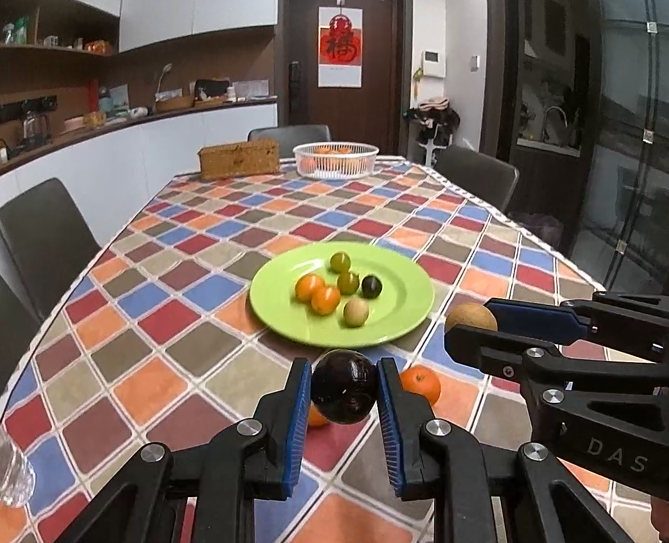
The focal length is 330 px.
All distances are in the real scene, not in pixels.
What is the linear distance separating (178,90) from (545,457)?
2.39 m

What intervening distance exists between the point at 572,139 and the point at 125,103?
375.8cm

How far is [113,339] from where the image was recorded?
0.32 m

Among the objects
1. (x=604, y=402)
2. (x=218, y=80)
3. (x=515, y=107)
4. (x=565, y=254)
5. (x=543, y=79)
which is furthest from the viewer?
(x=543, y=79)

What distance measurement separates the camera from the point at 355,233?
1.836 ft

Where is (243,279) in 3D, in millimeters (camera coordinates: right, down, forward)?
(-124, 10, 431)

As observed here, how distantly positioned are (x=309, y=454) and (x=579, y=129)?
3488mm

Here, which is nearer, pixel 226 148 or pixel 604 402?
pixel 604 402

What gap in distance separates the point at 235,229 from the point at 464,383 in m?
0.47

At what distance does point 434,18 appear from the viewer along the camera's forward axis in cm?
179.6

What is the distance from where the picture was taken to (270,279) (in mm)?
400

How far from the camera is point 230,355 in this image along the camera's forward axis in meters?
0.30

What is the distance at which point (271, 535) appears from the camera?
6.16 inches

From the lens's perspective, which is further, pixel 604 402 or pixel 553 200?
pixel 553 200

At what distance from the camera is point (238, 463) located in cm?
6.4

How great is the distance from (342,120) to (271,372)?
235.3 centimetres

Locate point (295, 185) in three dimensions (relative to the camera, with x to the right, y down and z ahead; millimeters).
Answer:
(-104, -227, 834)

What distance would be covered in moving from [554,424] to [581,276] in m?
0.51

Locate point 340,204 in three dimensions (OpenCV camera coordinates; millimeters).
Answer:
(12, -144, 690)

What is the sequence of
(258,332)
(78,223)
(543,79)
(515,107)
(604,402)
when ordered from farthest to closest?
(543,79)
(515,107)
(78,223)
(258,332)
(604,402)

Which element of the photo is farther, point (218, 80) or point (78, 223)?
point (218, 80)

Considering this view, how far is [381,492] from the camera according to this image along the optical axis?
0.19 meters

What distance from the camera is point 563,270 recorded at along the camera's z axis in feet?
1.50
